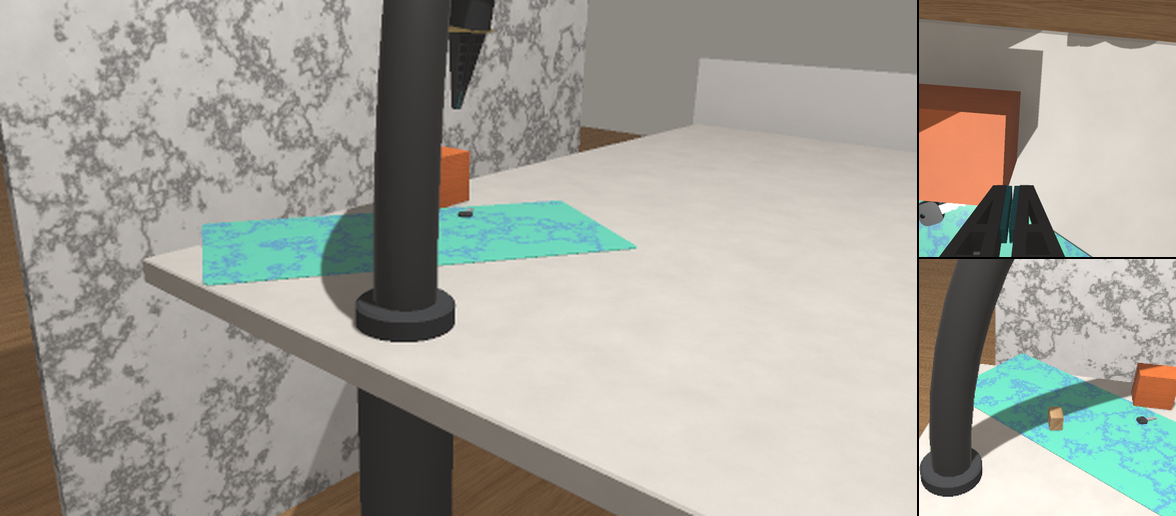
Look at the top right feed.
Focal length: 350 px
Prompt: Which is farther away in this picture, the spot at 953,5 or the block located at 937,142?
Response: The farther one is the spot at 953,5.

Prompt: How far would I have to move to get from the spot at 1074,170 to the key located at 933,211 in a straight line? Give it in centimetres.
Response: roughly 10.9 centimetres

Prompt: I want to know how far the key located at 933,211 is from the camera. Give it in centimetres.
Response: It's roughly 26.2 centimetres from the lens.

Prompt: Does the spot at 1014,51 lie beyond 40 centimetres of the camera?
Response: nope

Prompt: Estimate the camera's range to the spot at 1090,50. Give it in centimetres.
Response: Around 23.2 centimetres.

Prompt: Is the spot at 1127,112 less than 14 centimetres out from the lens?
Response: nope

Prompt: What is the distance between the camera and the spot at 1074,170? Give it in centimetres.
Response: Maybe 25.5 centimetres.

